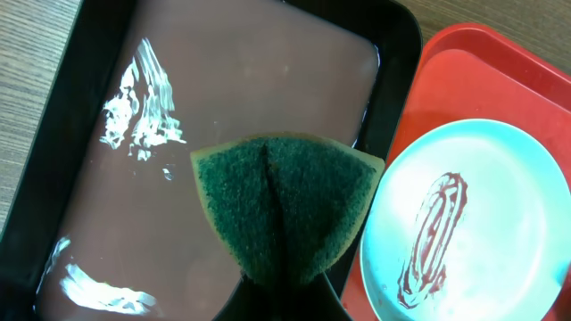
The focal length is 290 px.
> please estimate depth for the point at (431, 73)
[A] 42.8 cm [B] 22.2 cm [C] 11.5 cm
B
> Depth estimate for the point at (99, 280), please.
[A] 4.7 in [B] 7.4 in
B
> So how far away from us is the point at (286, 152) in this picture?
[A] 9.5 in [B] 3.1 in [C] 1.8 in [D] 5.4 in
B
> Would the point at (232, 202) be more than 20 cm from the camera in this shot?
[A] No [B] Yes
A
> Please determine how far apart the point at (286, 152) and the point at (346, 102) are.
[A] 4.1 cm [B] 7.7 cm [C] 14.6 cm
C
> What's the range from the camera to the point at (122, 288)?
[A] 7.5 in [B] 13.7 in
A
